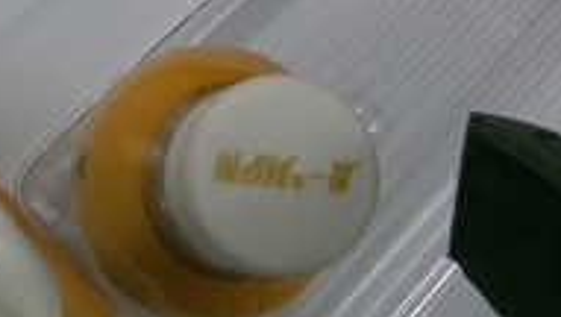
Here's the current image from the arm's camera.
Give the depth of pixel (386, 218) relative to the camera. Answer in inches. 11.3
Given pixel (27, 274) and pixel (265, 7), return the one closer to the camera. pixel (27, 274)
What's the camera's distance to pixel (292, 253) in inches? 4.1
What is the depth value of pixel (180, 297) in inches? 5.1
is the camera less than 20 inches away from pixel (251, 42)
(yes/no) yes
